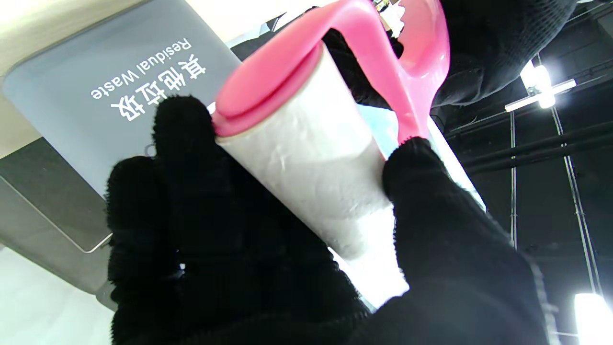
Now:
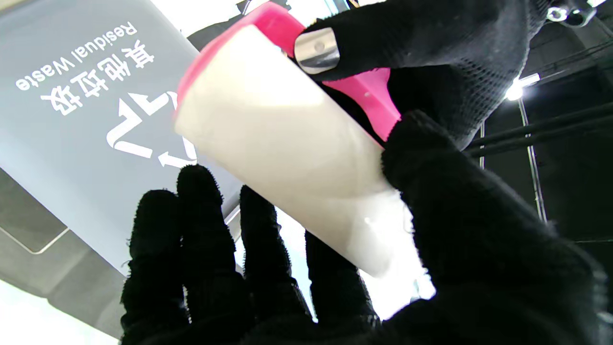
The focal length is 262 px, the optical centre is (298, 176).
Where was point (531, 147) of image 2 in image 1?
[568, 157]
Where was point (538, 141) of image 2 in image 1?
[576, 151]
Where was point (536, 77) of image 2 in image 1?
[571, 84]
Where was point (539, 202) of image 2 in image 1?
[580, 215]
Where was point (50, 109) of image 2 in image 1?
[118, 116]
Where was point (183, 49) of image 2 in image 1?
[229, 61]
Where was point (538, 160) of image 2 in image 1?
[575, 171]
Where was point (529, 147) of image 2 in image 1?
[566, 157]
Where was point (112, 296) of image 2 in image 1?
hidden
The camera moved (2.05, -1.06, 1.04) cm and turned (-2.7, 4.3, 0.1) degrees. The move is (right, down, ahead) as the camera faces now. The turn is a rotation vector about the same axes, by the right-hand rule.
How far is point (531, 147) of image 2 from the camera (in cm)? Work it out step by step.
Match in image 1: (568, 157)
Lens distortion: small
Without the rotation = (568, 157) rotated by (2.7, -4.3, -0.1) degrees = (531, 146)
Parallax in y = 146 - 147 = -1 px, too small to triangulate
Depth ≈ 283.3 cm
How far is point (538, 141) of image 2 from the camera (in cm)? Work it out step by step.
Match in image 1: (576, 151)
Lens distortion: too large to triangulate
Depth ≈ 280.9 cm
